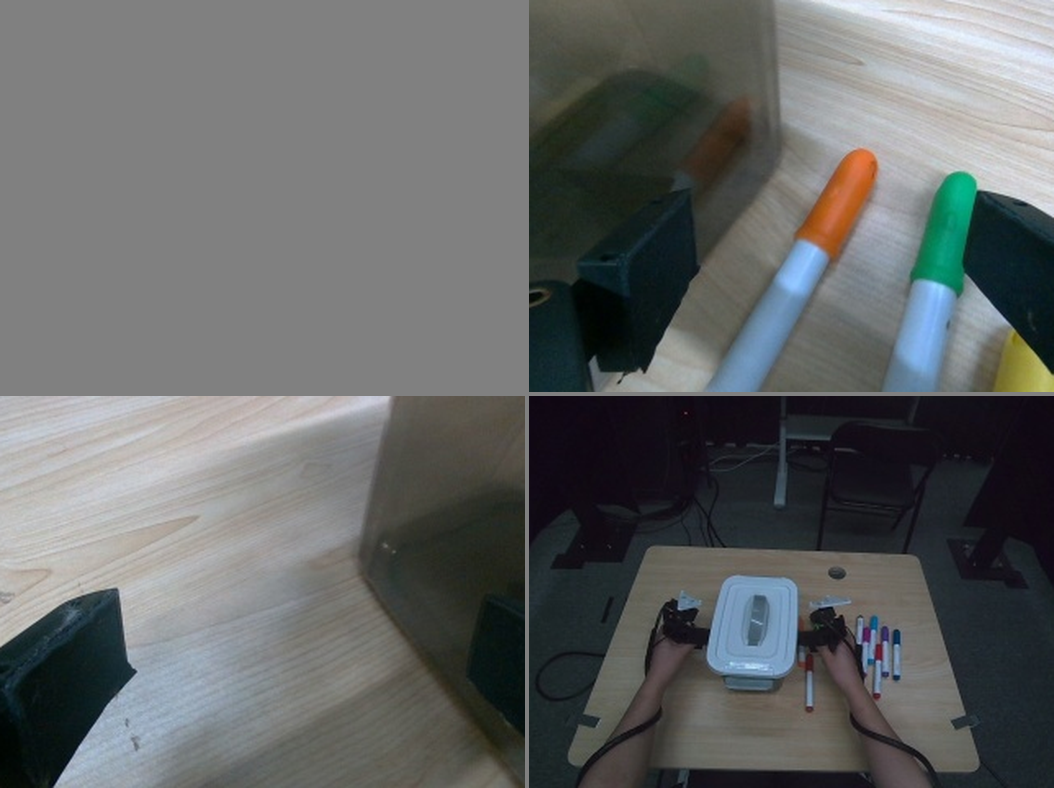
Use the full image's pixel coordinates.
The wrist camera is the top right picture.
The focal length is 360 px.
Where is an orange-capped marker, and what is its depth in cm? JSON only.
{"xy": [841, 202], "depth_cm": 13.5}
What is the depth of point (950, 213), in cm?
12.8
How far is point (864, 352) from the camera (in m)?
0.122
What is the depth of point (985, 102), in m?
0.169
